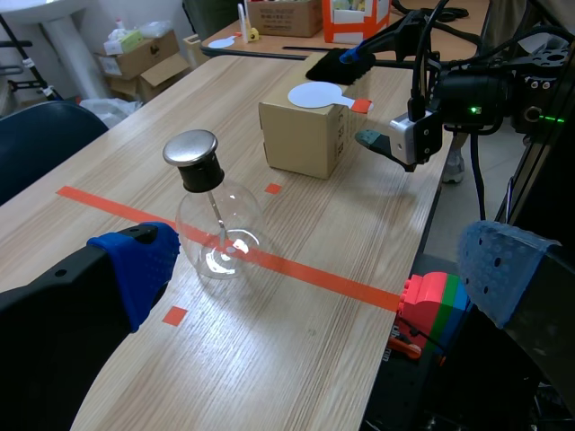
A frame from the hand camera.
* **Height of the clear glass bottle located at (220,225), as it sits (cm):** 15.4
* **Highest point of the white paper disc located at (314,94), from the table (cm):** 10.4
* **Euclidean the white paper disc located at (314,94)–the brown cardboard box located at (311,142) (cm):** 6.2
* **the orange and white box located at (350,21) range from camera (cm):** 79.2
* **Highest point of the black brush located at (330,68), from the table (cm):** 11.2
